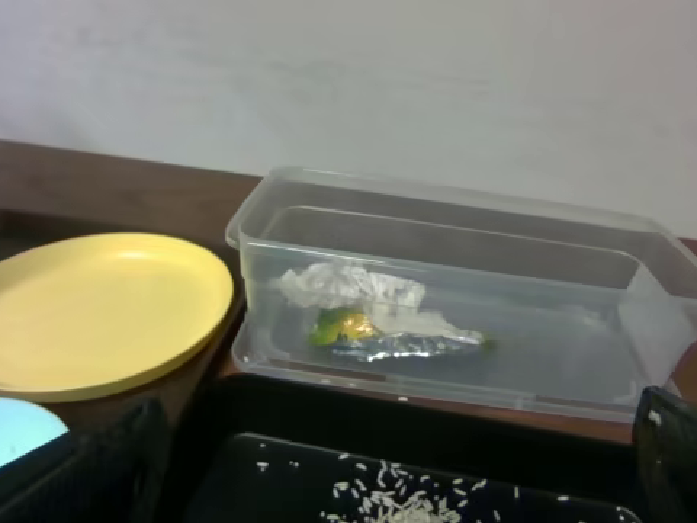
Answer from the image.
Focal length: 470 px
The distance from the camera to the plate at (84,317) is 344 mm.
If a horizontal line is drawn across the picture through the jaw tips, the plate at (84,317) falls above it.
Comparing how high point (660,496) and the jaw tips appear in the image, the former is lower.
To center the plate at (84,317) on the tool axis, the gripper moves 228 mm left and 111 mm down.
